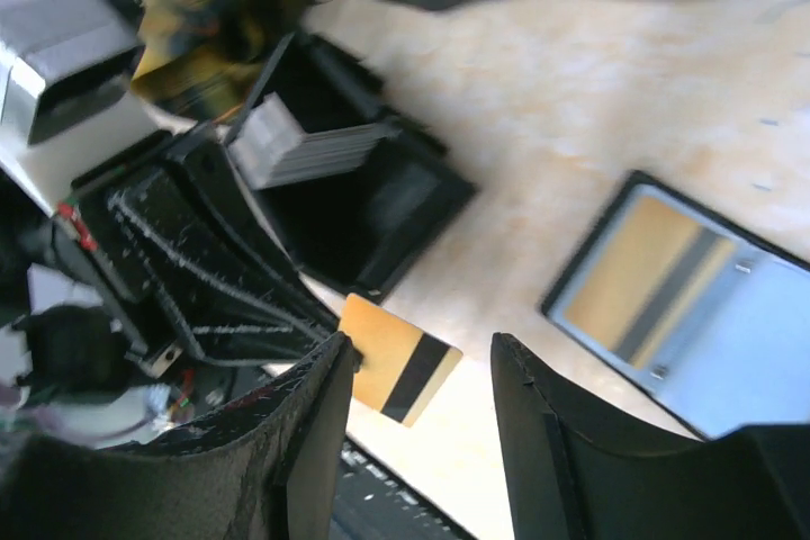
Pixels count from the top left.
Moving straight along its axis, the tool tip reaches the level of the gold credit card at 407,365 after 2.9 cm.
